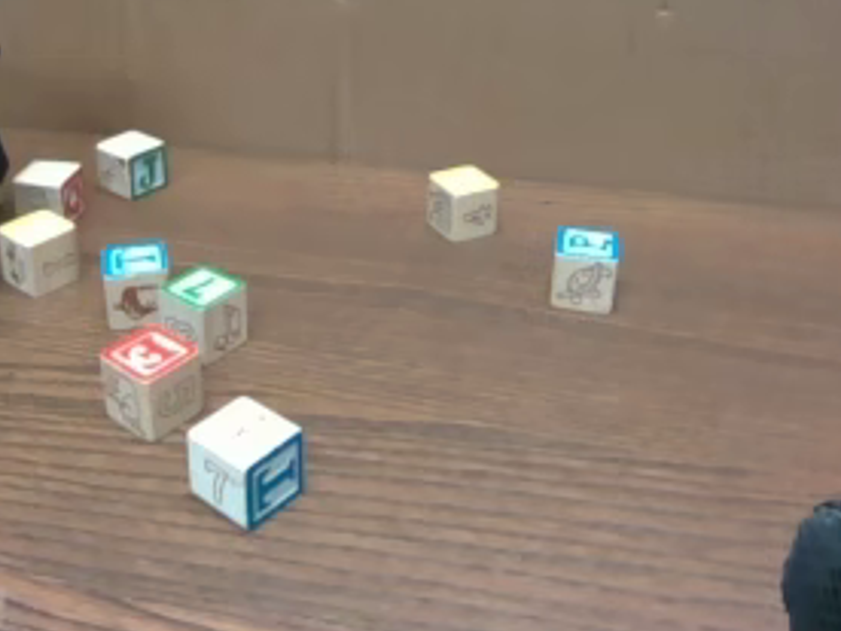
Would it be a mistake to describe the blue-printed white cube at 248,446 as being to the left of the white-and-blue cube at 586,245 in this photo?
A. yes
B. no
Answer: B.
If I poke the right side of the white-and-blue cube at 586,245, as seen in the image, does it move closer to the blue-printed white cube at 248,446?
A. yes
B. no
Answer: A.
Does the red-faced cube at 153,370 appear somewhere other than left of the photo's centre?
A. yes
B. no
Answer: B.
